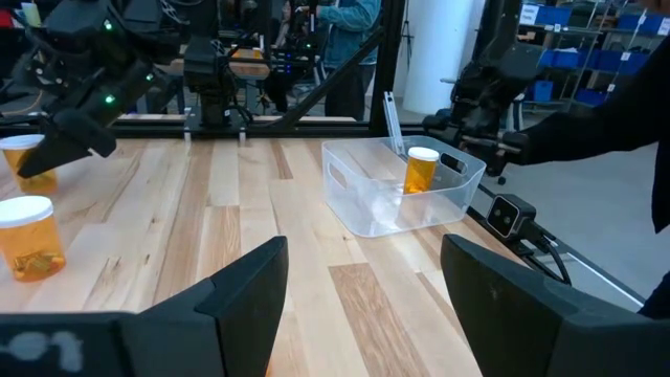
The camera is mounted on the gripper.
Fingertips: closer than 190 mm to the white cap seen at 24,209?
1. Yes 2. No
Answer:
2
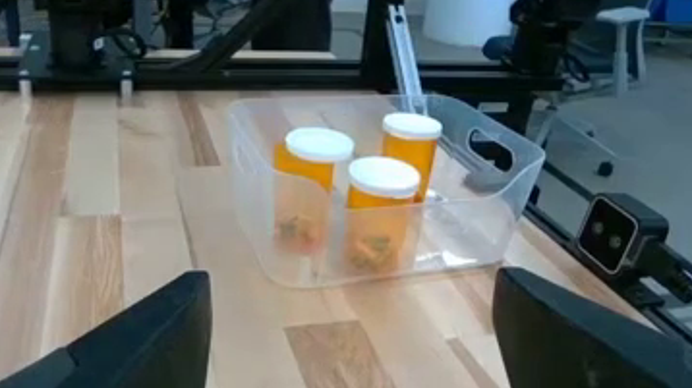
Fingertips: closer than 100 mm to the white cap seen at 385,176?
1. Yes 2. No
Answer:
2
